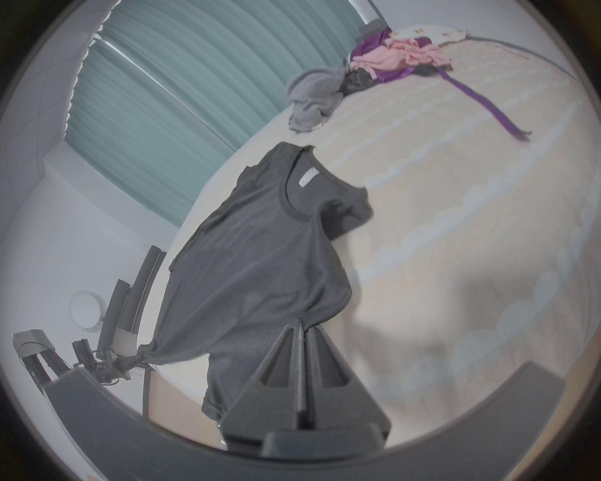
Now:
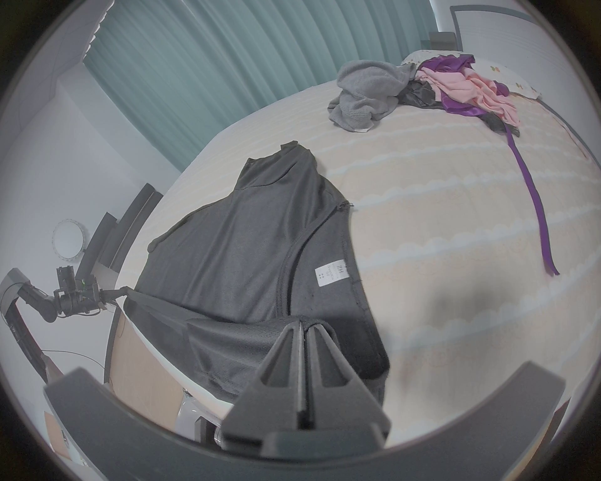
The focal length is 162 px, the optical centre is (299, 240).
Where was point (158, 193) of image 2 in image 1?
[164, 252]
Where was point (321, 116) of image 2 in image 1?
[286, 131]
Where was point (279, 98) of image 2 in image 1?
[251, 135]
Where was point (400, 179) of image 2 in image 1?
[353, 141]
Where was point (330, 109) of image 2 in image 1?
[289, 122]
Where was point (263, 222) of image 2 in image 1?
[251, 219]
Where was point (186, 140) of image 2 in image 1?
[178, 197]
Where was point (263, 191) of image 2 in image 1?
[248, 199]
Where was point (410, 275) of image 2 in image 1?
[382, 197]
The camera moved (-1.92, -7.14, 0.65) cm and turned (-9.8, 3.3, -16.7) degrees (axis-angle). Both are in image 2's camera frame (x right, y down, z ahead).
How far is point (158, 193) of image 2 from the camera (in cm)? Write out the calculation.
Same point in image 1: (164, 252)
Lens distortion: too large to triangulate
Estimated depth ≈ 188.1 cm
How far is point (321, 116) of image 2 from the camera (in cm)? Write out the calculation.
Same point in image 1: (286, 131)
Lens distortion: too large to triangulate
Estimated depth ≈ 39.6 cm
